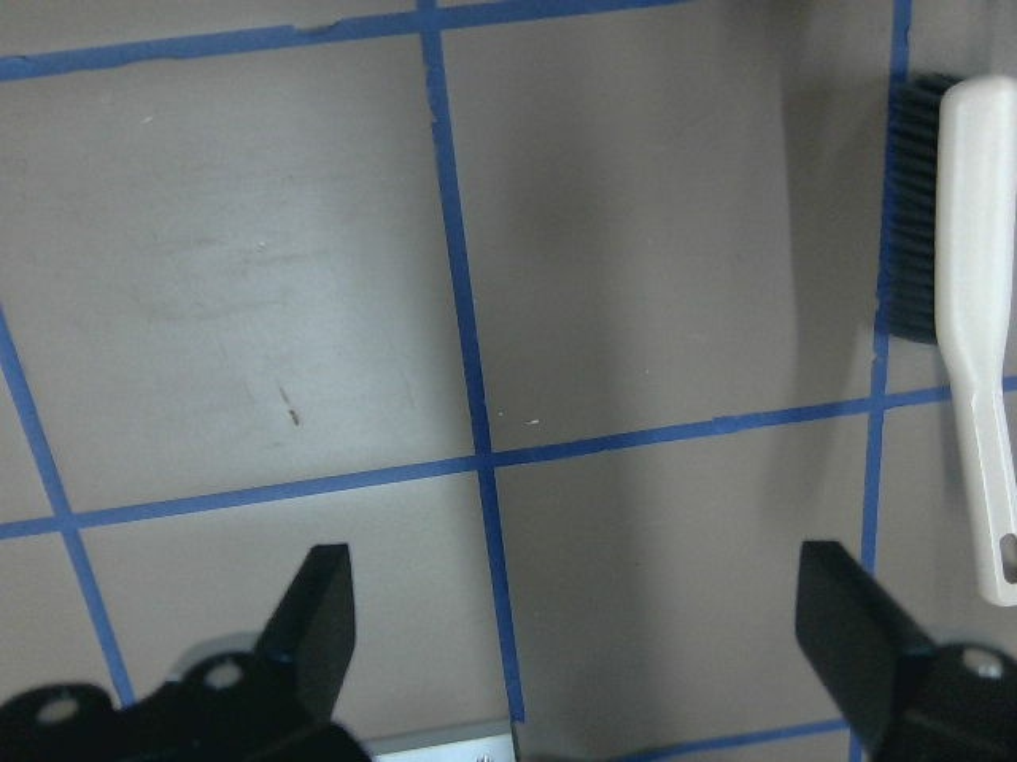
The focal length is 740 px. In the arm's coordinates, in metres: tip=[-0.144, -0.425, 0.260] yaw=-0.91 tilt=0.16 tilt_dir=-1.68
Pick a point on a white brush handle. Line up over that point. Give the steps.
White brush handle: at (976, 173)
Spot straight below the gripper: (498, 304)
Error right in the picture ~ 0.225 m
Error up in the picture ~ 0.066 m
Picture right, in the arm's axes = (cos(yaw), sin(yaw)) = (cos(-0.91), sin(-0.91)) = (0.614, -0.790)
Picture up, in the arm's axes = (-sin(yaw), cos(yaw)) = (0.790, 0.614)
Move = error right * picture right + error up * picture up = 0.225 * (0.614, -0.790) + 0.066 * (0.790, 0.614) = (0.190, -0.137) m
New position = tip + move = (-0.144, -0.425) + (0.190, -0.137) = (0.046, -0.562) m
Length of the move = sqrt(0.190**2 + (-0.137)**2) = 0.234 m
Lined up before the move (within 0.02 m)? 0.234 >= 0.02, so no
